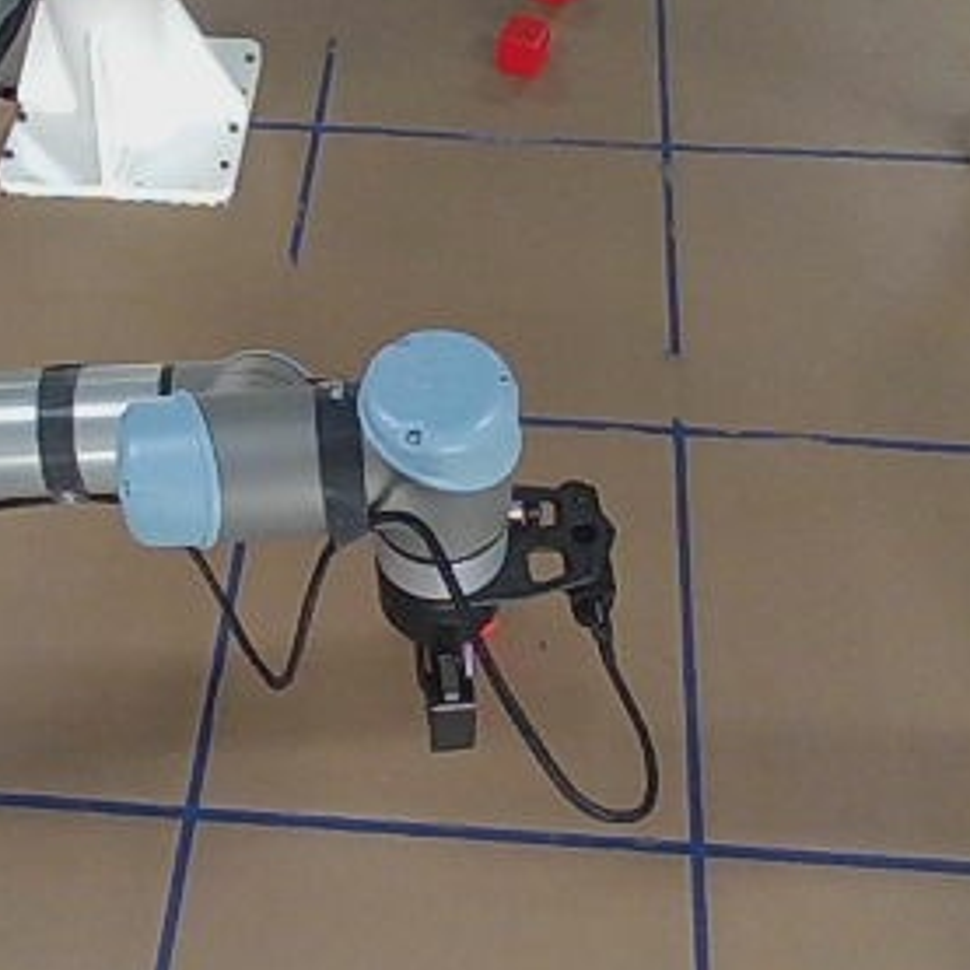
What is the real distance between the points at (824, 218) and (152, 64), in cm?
74.0
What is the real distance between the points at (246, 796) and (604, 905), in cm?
29.1
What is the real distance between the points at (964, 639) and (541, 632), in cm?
36.4
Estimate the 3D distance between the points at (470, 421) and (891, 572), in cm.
69.0
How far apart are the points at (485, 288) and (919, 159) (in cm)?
53.0
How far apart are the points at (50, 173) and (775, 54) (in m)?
0.864
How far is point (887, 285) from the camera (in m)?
1.351
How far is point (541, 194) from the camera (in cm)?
142.5
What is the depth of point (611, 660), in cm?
110.4
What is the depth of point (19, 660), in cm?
110.2
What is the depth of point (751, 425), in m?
1.243
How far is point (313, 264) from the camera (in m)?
1.361
